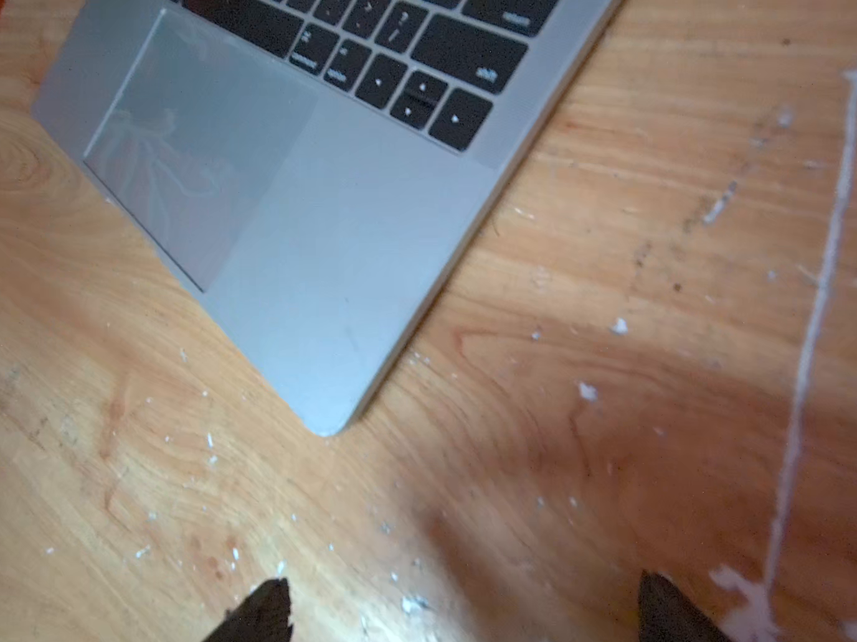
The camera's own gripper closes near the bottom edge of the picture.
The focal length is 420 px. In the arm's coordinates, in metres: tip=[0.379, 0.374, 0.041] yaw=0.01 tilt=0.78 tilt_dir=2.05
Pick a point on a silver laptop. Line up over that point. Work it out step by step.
Silver laptop: pixel (306, 140)
Going straight down, the gripper lands at: (498, 580)
Error right in the picture: about -0.072 m
Error up in the picture: about 0.141 m
Picture right, in the arm's axes = (cos(yaw), sin(yaw)) = (cos(0.01), sin(0.01)) = (1.000, 0.010)
Picture up, in the arm's axes = (-sin(yaw), cos(yaw)) = (-0.010, 1.000)
Move = error right * picture right + error up * picture up = -0.072 * (1.000, 0.010) + 0.141 * (-0.010, 1.000) = (-0.073, 0.140) m
Goal = tip + move = (0.379, 0.374) + (-0.073, 0.140) = (0.306, 0.514) m
Length of the move = sqrt((-0.073)^2 + 0.140^2) = 0.158 m
Lined up already (within 0.02 m)? 0.158 >= 0.02, so no
